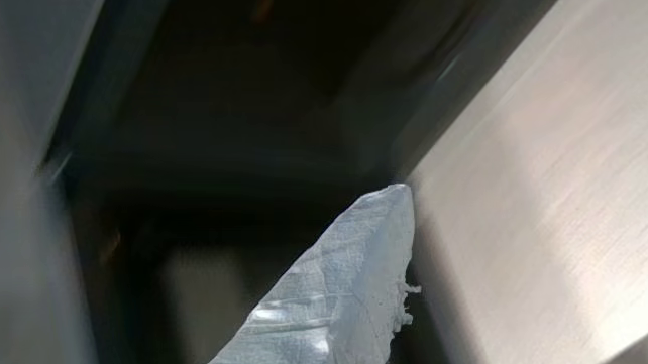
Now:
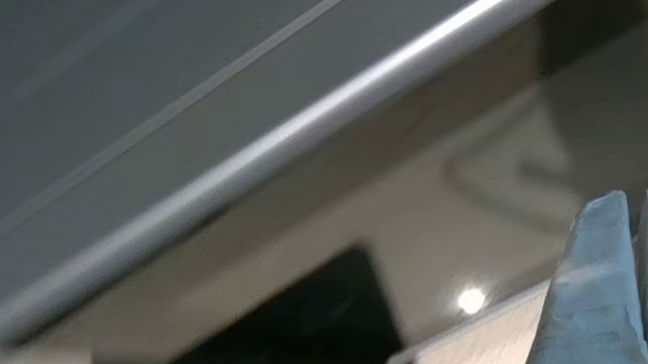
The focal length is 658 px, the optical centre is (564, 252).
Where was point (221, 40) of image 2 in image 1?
out of view
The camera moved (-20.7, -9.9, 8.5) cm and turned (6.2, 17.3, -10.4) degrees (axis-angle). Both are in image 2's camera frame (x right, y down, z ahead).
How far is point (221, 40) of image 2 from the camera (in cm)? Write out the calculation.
Match in image 1: out of view, so can't triangulate
Depth ~ 17.8 cm
